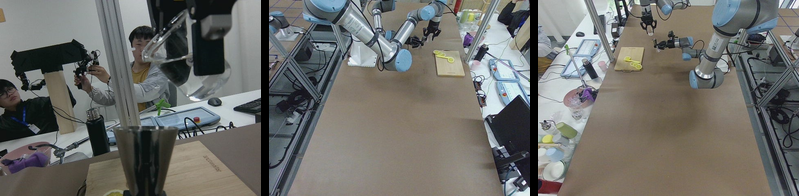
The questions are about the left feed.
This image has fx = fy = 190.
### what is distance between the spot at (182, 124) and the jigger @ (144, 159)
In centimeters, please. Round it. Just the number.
86

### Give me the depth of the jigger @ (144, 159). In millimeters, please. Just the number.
115

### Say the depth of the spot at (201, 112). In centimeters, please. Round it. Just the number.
104

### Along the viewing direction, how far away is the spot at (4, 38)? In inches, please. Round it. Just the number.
88

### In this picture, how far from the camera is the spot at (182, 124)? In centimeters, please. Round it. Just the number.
93

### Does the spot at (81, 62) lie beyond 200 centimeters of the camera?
no

